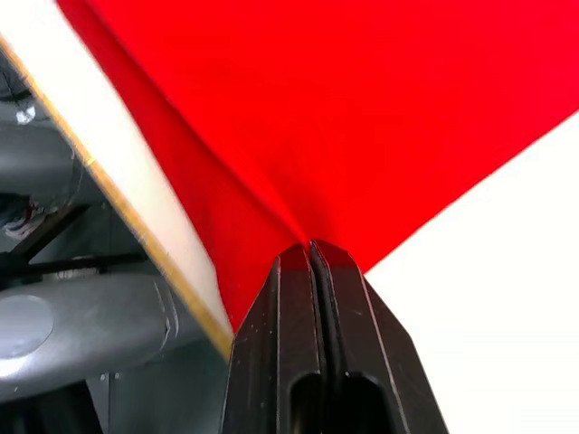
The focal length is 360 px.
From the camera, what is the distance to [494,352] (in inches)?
4.14

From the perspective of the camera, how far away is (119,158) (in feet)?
0.51

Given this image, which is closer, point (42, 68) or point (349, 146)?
point (349, 146)

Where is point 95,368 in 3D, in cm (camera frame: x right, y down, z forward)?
(-17.1, 13.5, 30.6)

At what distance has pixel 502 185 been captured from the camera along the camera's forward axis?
4.40 inches

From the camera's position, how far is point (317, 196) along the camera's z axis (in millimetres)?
111

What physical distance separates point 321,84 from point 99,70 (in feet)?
0.40

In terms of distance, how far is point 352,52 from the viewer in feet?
0.42

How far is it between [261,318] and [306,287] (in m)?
0.01

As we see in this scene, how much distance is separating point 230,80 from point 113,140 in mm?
66

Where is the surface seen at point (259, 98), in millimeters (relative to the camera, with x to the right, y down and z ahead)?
(-11, -42, 128)

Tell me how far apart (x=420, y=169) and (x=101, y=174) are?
5.24 inches

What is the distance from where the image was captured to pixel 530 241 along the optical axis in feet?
0.36

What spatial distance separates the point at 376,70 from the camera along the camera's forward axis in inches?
4.91

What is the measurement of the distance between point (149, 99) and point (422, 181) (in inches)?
4.44

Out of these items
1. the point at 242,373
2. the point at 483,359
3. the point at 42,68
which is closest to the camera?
the point at 242,373

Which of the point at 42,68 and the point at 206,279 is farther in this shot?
the point at 42,68

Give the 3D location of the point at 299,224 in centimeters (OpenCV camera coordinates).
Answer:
(0.3, 0.3, 10.7)

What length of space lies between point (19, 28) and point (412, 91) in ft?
0.73

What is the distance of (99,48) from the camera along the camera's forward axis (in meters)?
0.17

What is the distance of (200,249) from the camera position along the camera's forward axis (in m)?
0.13

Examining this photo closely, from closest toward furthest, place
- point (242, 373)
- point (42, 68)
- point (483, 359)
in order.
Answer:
point (242, 373), point (483, 359), point (42, 68)

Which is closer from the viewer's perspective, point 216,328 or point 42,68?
point 216,328
